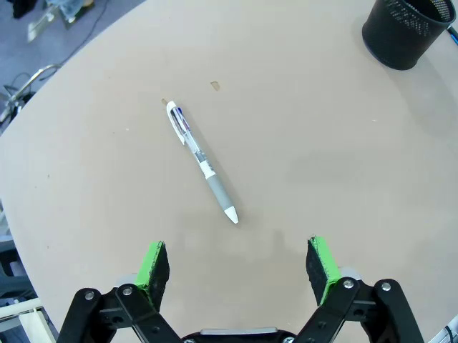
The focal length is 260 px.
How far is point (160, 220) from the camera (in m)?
0.26
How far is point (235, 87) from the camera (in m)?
0.26
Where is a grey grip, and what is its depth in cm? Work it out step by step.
Pixel: (213, 181)
Endpoints: (211, 176), (228, 208)
Size in pixels = sqrt((228 - 211)^2 + (208 - 176)^2) = 36 px
True size ≈ 3.4 cm
Distance from the camera = focal length * true size / size in pixels = 260 * 3.4 / 36 = 24.6 cm
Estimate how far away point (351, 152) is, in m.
0.24
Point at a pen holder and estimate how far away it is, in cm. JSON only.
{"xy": [401, 28], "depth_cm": 17.5}
